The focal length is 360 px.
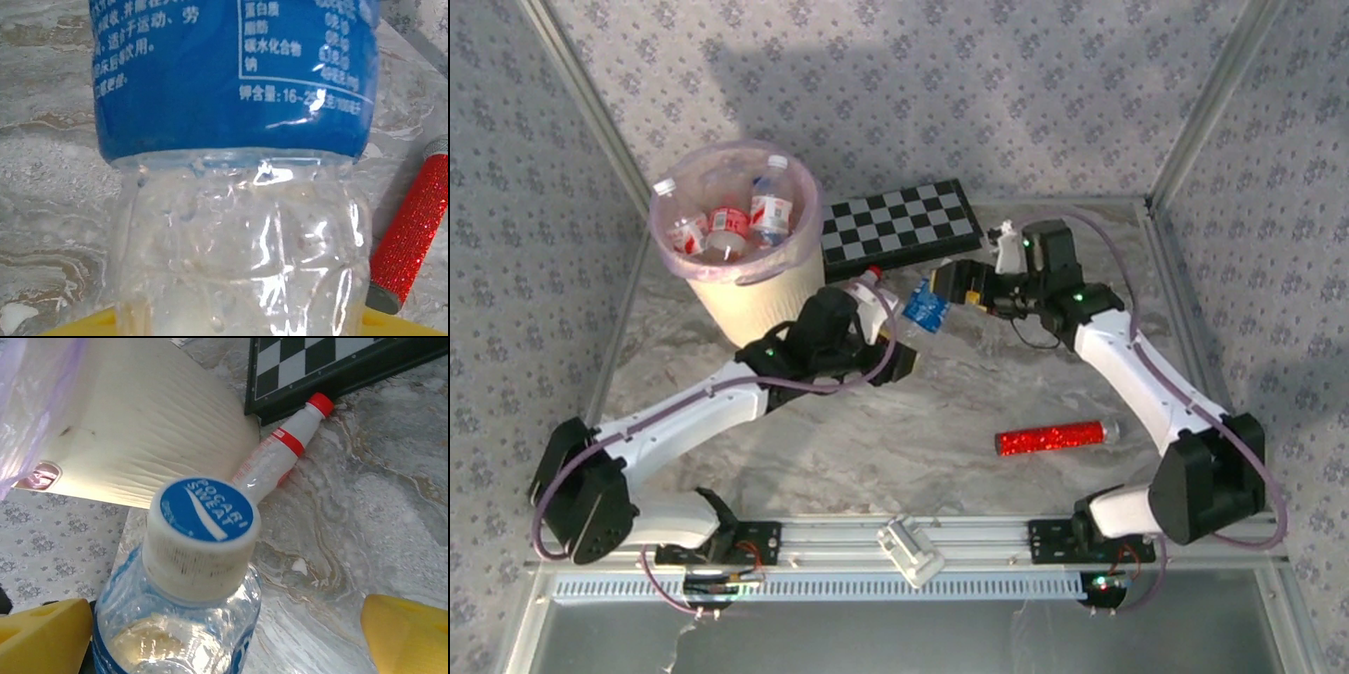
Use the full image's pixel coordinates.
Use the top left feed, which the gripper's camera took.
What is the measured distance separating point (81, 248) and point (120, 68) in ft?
0.747

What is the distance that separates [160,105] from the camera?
6.2cm

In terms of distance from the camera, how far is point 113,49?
0.067 meters

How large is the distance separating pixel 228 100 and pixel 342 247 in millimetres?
34

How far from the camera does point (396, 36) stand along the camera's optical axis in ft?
1.755

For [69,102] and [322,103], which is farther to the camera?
[69,102]

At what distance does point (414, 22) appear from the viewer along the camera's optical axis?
0.595 metres

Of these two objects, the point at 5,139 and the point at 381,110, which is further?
the point at 381,110

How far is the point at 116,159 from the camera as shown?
6.9cm

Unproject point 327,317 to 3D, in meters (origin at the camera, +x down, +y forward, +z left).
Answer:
(0.026, 0.061, -0.018)

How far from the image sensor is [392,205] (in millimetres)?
375

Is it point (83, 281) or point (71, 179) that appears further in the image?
point (71, 179)

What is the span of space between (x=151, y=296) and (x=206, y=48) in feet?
0.137

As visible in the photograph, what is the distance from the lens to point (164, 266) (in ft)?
0.199

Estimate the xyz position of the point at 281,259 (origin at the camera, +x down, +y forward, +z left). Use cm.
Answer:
(1.6, 6.1, -1.0)

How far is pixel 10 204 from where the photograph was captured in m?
0.263

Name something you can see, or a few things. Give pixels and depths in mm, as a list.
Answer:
- held bottle (236, 215): 61 mm
- blue label (229, 58): 59 mm

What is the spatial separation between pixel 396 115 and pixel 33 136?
1.313 feet
